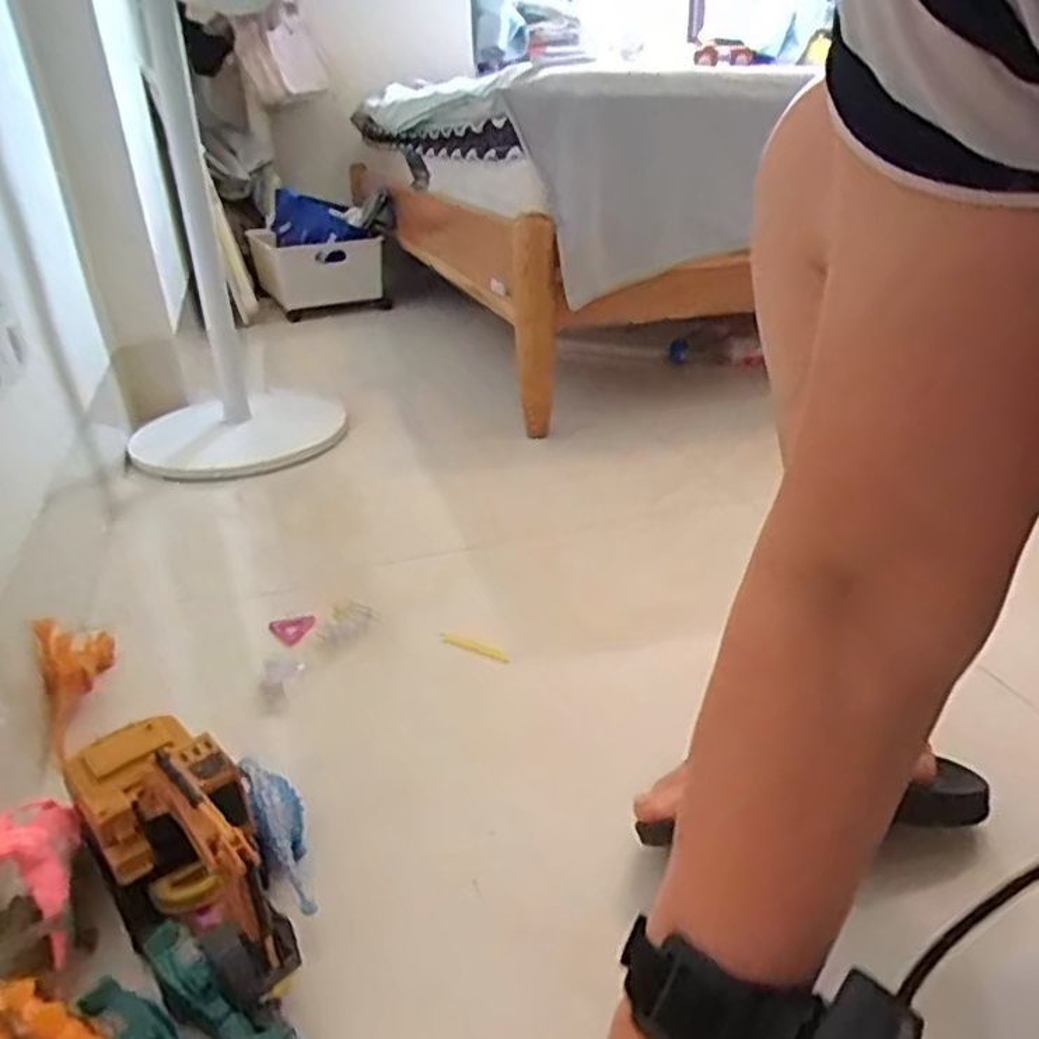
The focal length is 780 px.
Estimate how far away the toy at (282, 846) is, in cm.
53.6
